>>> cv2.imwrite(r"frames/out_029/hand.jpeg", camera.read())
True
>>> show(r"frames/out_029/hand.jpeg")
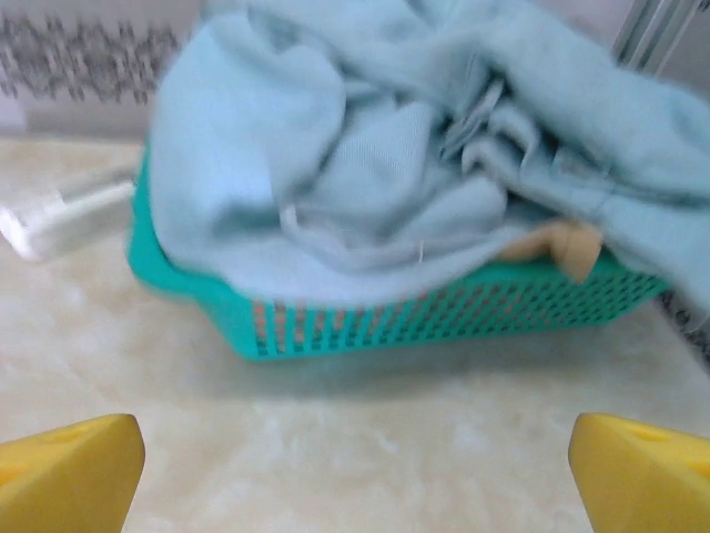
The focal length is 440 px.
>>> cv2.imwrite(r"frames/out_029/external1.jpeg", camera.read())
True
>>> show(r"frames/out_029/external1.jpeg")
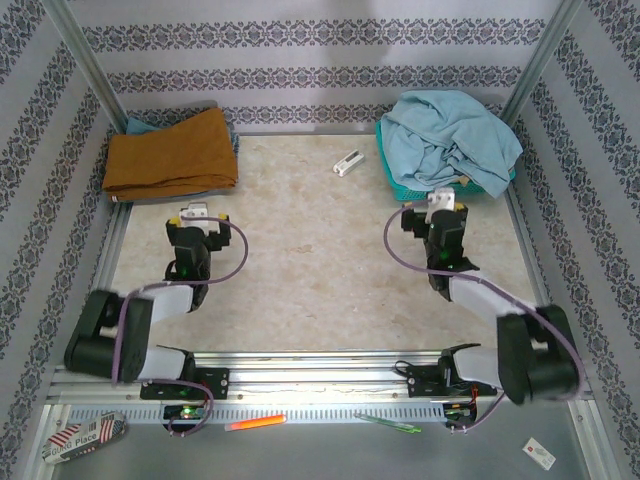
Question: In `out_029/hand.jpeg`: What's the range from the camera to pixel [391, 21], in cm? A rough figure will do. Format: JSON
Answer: {"result_cm": 27}

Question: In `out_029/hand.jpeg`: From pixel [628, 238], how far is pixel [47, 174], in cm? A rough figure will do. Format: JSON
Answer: {"result_cm": 45}

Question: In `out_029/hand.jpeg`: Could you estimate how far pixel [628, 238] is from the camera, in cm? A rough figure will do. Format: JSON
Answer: {"result_cm": 20}

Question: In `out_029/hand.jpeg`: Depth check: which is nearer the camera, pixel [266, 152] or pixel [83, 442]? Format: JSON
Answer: {"result": "pixel [83, 442]"}

